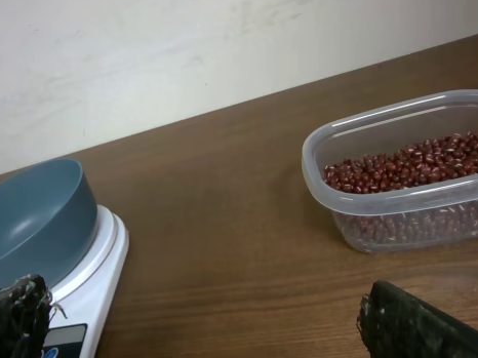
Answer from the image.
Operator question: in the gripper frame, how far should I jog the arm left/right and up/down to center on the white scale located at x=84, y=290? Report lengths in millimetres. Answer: 118 mm to the left / 157 mm down
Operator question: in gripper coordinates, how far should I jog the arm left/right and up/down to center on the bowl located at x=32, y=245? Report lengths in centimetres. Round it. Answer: 14 cm to the left / 9 cm down
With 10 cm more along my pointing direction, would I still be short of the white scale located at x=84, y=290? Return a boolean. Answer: true
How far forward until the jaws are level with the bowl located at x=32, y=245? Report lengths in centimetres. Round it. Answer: 14 cm
